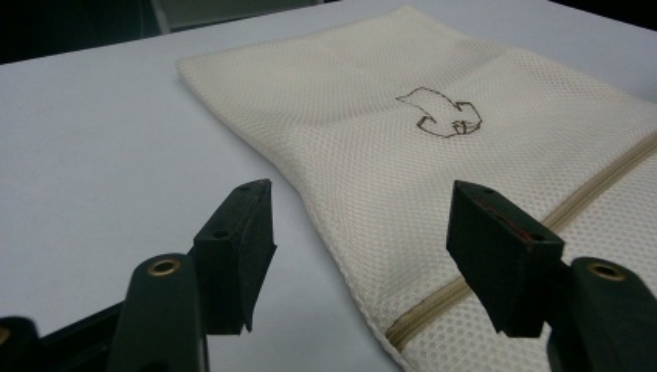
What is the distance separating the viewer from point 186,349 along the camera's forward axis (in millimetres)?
48

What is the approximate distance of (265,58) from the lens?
34.0cm

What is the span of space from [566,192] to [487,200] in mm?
164

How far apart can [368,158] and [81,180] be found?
0.189m

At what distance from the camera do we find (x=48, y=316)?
0.153 m

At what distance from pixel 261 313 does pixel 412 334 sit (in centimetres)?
7.0

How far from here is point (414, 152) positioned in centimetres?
24.0

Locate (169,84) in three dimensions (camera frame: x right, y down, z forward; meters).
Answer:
(-0.144, -0.092, 0.303)

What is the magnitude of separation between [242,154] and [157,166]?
0.186 ft

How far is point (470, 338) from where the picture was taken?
149 millimetres

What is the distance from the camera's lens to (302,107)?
0.278 m

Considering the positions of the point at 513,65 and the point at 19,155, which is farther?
the point at 513,65

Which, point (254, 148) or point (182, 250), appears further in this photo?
point (254, 148)

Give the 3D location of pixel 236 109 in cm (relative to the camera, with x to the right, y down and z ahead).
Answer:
(-7.5, -6.3, 27.3)

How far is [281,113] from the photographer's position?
271 mm

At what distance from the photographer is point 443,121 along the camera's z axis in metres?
0.267

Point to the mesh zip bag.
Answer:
[372, 155]

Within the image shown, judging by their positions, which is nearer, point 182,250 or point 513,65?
point 182,250
